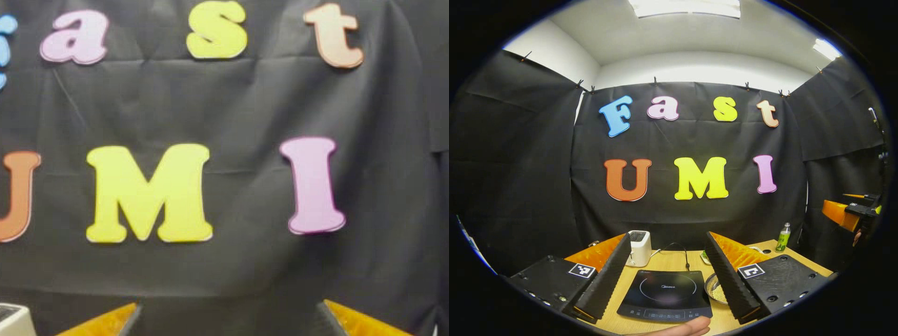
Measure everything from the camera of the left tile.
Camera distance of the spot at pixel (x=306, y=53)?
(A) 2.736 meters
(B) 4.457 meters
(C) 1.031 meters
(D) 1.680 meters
(C)

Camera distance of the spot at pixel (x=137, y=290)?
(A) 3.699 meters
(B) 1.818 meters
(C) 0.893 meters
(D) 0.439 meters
(C)

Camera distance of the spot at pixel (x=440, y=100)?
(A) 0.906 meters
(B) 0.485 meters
(A)

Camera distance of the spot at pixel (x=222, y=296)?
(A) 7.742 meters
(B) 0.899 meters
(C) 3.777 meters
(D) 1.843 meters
(B)

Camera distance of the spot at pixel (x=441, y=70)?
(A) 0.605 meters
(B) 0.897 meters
(B)

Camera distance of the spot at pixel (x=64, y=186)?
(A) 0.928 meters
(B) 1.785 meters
(A)

